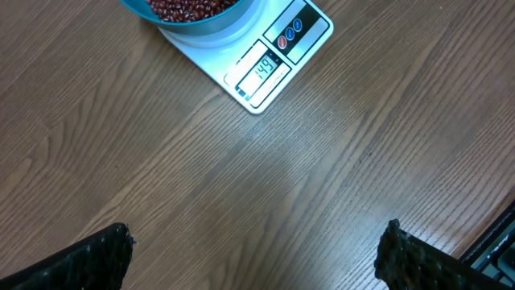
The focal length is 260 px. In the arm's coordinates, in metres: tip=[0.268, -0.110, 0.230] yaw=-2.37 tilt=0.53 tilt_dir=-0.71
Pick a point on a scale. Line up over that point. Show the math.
Scale: pixel (253, 55)
Going straight down, the gripper lands at: (266, 185)
Gap right in the image ≈ -0.018 m
Gap up in the image ≈ 0.159 m
Image right, in the arm's axes = (cos(yaw), sin(yaw)) = (cos(-2.37), sin(-2.37)) = (-0.717, -0.697)
Image up, in the arm's axes = (-sin(yaw), cos(yaw)) = (0.697, -0.717)
Move = gap right × image right + gap up × image up = -0.018 × (-0.717, -0.697) + 0.159 × (0.697, -0.717) = (0.124, -0.101) m
New position = tip + move = (0.268, -0.110) + (0.124, -0.101) = (0.392, -0.211) m
Length of the move = √(0.124² + (-0.101)²) = 0.160 m
Lined up before the move (within 0.02 m)? 0.160 ≥ 0.02, so no
